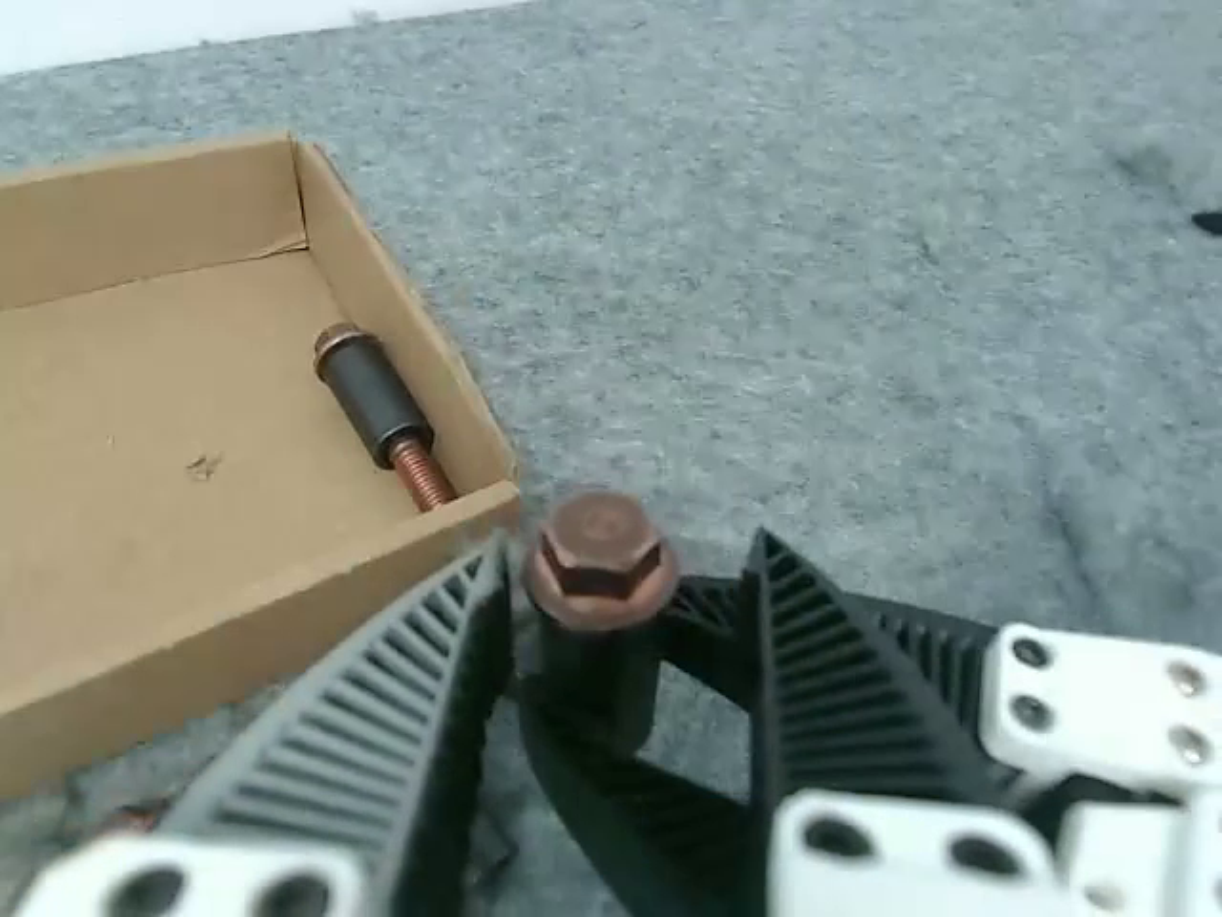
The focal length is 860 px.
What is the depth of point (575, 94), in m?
0.369
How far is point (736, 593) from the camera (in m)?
0.133
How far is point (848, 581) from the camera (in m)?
0.232
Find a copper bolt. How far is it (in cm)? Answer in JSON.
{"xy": [600, 564], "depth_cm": 10.6}
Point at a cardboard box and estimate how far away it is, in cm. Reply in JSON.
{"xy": [201, 524], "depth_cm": 21.6}
